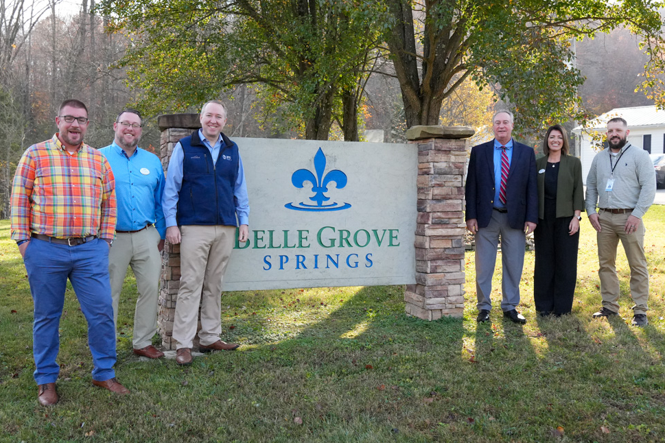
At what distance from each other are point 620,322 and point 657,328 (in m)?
0.31

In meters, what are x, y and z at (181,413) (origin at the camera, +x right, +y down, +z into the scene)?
(-0.94, 1.20, 3.53)

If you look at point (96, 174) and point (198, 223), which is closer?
point (96, 174)

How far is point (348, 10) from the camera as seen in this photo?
726cm

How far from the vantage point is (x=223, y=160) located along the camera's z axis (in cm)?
449

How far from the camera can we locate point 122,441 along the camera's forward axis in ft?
10.4

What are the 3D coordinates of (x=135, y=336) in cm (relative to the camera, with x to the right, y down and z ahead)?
(-161, 94, 462)

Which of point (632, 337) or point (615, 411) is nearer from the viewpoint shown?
point (615, 411)

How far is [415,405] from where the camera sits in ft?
11.9

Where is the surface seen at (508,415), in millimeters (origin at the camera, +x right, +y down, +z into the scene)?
(1080, 1191, 3457)

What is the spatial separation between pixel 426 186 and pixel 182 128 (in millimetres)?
2427

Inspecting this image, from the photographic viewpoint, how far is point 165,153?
16.3 ft

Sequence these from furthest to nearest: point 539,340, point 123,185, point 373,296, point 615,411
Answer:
point 373,296 > point 539,340 > point 123,185 > point 615,411

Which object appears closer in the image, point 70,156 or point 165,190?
point 70,156

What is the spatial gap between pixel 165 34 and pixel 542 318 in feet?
31.2

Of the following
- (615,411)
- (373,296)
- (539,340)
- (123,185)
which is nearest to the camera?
(615,411)

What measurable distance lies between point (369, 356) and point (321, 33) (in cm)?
608

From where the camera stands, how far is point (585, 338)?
4.89 metres

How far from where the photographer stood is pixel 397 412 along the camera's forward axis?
140 inches

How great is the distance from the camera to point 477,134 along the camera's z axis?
14.8m

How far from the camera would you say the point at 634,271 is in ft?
17.9

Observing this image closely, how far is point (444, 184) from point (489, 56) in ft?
8.95

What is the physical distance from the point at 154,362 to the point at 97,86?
2700 centimetres
